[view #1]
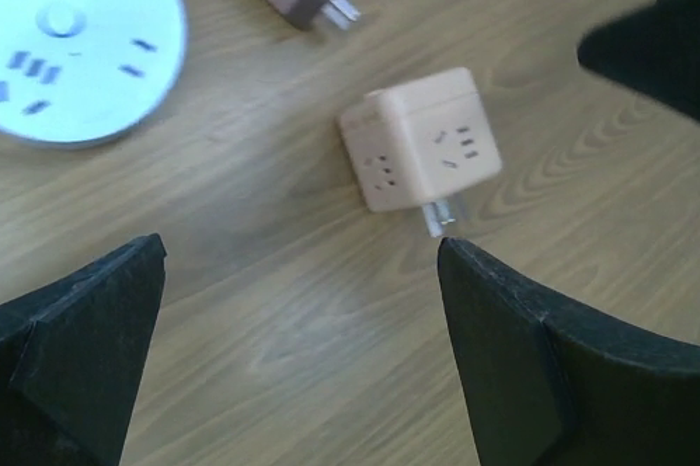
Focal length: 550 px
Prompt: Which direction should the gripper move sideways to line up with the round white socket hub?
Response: left

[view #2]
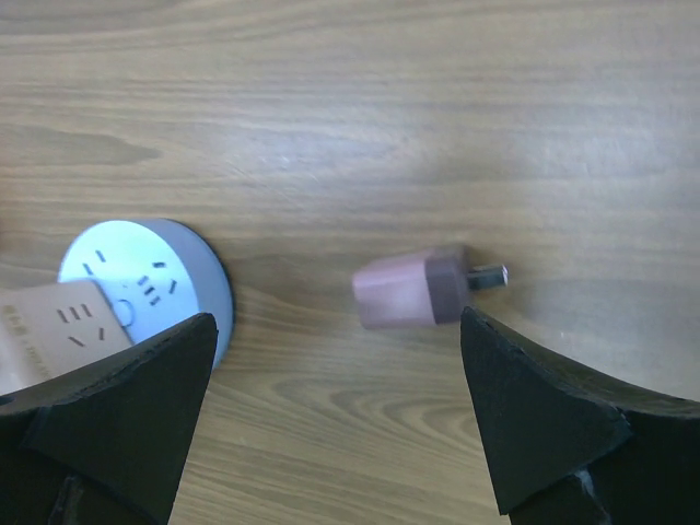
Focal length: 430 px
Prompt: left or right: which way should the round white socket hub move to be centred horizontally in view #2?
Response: right

